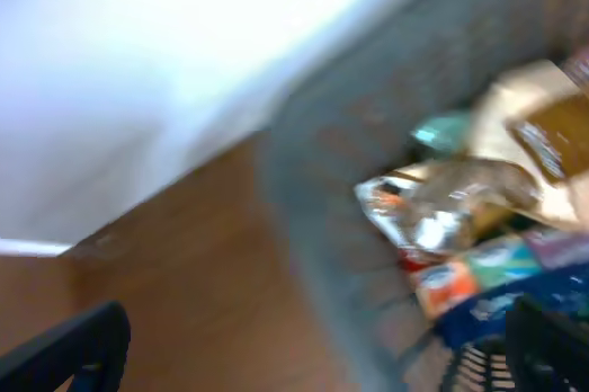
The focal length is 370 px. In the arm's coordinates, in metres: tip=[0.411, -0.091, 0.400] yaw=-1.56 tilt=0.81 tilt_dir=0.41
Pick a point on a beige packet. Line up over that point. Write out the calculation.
Beige packet: at (562, 144)
Spot straight below the gripper: (437, 300)
Gap right in the picture: about 0.117 m
Gap up in the picture: about 0.131 m
Picture right, in the arm's axes = (cos(yaw), sin(yaw)) = (cos(-1.56), sin(-1.56)) = (0.011, -1.000)
Picture up, in the arm's axes = (-sin(yaw), cos(yaw)) = (1.000, 0.011)
Move = gap right * picture right + gap up * picture up = 0.117 * (0.011, -1.000) + 0.131 * (1.000, 0.011) = (0.132, -0.116) m
Goal = tip + move = (0.411, -0.091) + (0.132, -0.116) = (0.543, -0.207) m
Length of the move = sqrt(0.132^2 + (-0.116)^2) = 0.176 m
Already lined up (within 0.02 m)? 0.176 >= 0.02, so no
